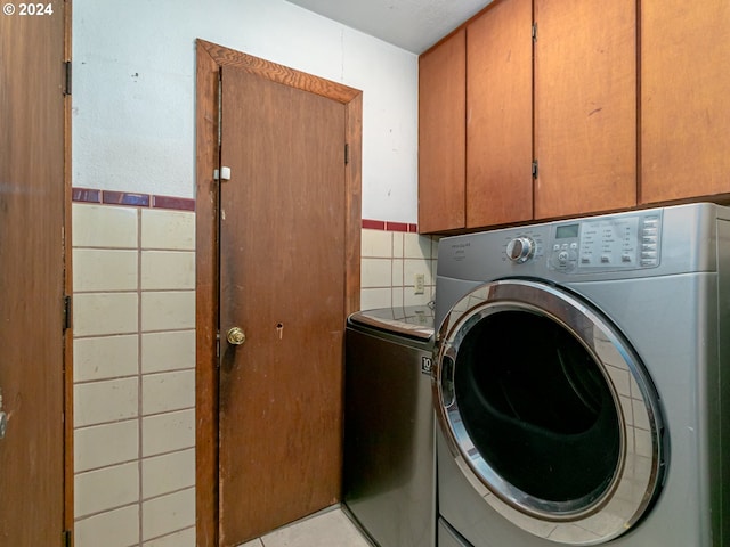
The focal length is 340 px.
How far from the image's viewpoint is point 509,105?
1.40 metres

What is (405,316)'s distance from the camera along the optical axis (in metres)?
1.43

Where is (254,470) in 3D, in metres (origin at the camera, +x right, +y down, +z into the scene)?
(-0.45, 0.80, 1.37)

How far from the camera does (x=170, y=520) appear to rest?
4.01ft

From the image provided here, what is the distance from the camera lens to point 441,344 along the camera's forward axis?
0.97 m

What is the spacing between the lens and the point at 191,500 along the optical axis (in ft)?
4.13

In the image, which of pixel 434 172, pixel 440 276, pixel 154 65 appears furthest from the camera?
pixel 434 172

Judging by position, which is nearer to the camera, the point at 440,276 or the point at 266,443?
the point at 440,276

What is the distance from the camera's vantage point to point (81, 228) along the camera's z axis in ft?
3.57

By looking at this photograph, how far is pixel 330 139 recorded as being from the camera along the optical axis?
5.05 feet

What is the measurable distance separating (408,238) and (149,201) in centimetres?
119

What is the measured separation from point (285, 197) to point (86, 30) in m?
0.81

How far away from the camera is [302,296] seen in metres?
1.47

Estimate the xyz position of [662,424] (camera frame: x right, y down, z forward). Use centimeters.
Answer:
(52, 26, 59)

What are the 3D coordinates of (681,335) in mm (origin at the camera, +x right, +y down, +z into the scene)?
(530, 104, 565)

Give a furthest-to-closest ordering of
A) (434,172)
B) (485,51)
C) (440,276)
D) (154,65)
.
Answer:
1. (434,172)
2. (485,51)
3. (154,65)
4. (440,276)

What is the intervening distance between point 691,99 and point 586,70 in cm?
34

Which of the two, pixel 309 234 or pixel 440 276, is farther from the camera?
pixel 309 234

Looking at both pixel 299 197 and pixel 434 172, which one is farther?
pixel 434 172

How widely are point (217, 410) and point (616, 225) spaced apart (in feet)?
4.54

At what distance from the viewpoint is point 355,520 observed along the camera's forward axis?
1.47 metres

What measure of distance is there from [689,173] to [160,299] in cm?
171

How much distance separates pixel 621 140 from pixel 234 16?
1.49 metres
